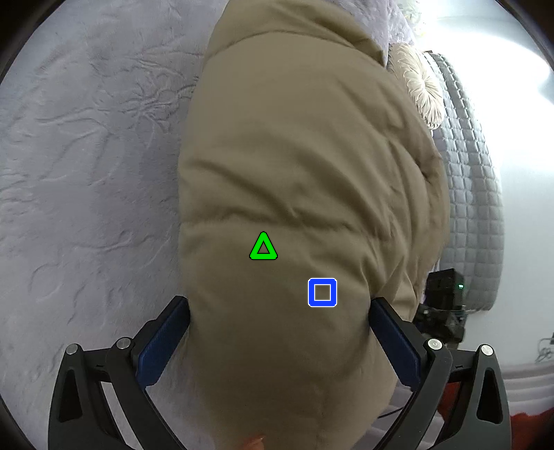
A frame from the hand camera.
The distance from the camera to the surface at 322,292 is 9 cm.
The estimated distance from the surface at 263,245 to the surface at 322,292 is 3 cm.
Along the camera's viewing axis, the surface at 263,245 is 9 cm out.
